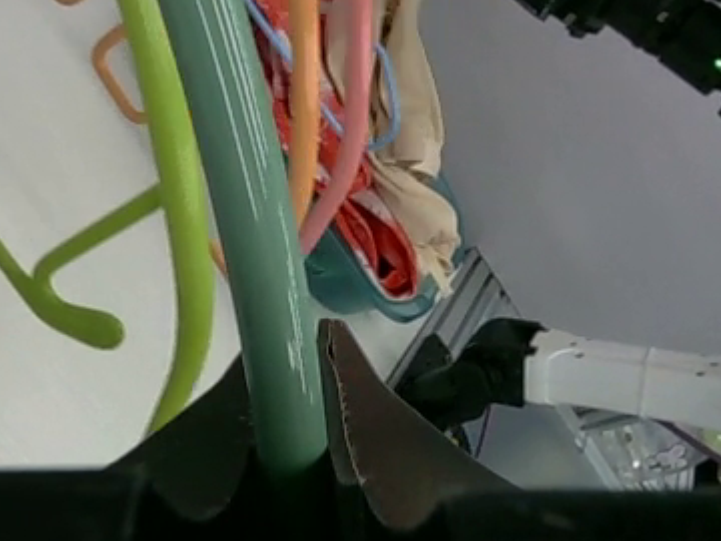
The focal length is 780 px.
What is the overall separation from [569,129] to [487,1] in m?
0.185

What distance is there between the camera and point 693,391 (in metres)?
0.685

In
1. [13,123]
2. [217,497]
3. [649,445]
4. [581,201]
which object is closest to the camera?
[217,497]

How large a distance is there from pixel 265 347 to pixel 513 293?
1.048m

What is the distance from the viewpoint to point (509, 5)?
93.1cm

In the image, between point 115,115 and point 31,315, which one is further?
point 115,115

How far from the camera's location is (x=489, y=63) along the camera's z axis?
0.974m

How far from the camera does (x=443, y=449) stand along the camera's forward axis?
89 millimetres

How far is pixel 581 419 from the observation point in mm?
1125

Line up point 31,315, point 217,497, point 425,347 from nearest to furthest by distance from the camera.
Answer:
point 217,497 → point 31,315 → point 425,347

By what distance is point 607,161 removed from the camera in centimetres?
97.2

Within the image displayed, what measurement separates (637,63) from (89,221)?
0.642 metres

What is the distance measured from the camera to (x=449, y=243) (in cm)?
78.8

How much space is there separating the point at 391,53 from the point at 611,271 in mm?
464

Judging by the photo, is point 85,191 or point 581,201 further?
point 581,201

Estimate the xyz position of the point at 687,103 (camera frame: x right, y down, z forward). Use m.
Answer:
(0.369, -0.190, 0.907)

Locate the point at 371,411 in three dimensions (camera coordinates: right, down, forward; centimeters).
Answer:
(0.1, 1.8, 10.1)

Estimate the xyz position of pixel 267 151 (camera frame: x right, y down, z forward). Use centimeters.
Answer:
(-1.0, -1.2, 8.0)

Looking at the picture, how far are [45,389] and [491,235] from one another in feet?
2.269

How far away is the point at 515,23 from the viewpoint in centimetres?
93.9

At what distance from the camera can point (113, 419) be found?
0.563 meters

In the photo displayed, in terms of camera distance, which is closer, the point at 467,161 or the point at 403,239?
the point at 403,239

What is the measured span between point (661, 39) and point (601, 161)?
0.385 metres
